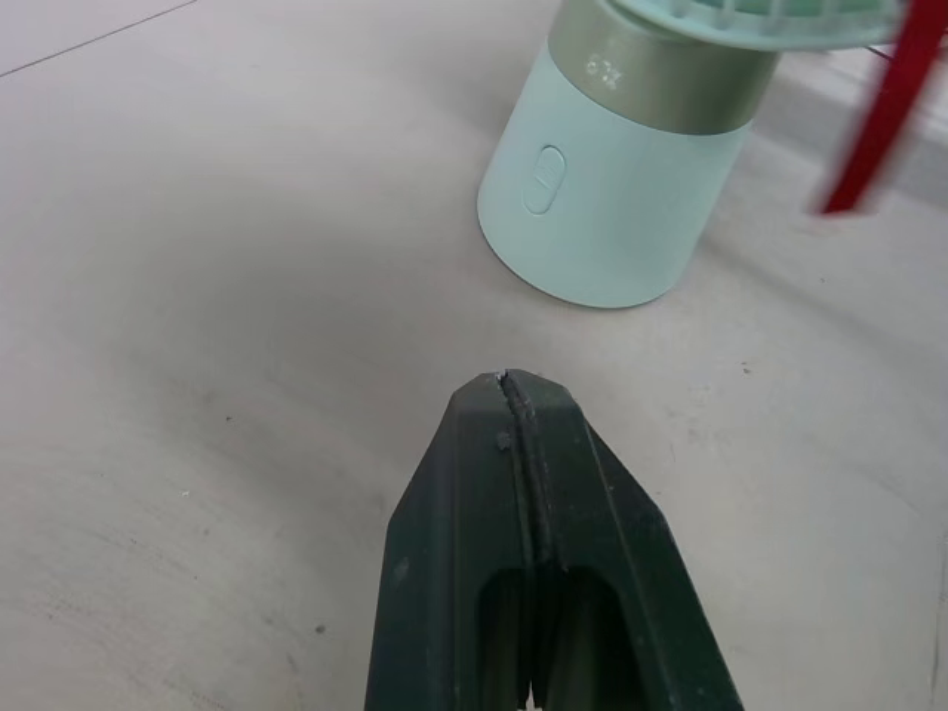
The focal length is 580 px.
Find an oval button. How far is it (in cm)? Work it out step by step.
Pixel: (545, 177)
Opposite edges: (531, 213), (556, 149)
Span in pixels = √((556 - 531)² + (213 - 149)²) = 69 px
Physical span ≈ 2.0 cm
Depth = focal length × physical span / span in pixels = 580 × 2.0 / 69 = 16.8 cm
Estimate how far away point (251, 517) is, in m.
0.13
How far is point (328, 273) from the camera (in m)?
0.17
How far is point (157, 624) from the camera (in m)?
0.12
